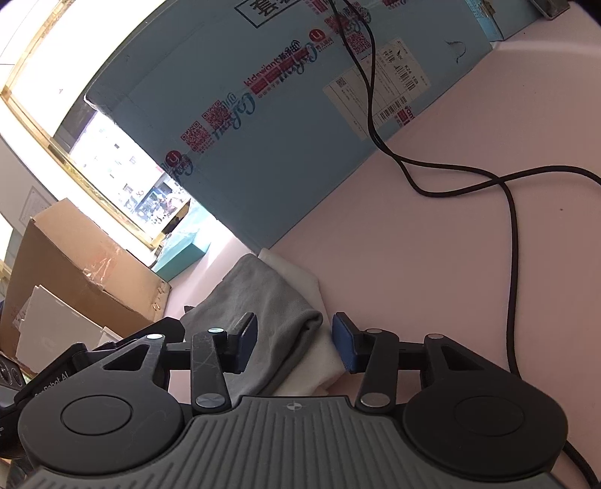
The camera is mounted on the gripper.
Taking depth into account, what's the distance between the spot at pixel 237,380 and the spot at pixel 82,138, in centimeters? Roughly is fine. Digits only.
399
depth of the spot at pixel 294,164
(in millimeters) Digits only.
292
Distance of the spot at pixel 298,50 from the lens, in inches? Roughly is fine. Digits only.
9
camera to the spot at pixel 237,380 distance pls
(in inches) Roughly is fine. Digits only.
7
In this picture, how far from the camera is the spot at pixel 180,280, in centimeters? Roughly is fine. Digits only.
52
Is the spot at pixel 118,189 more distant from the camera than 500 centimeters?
Nope.
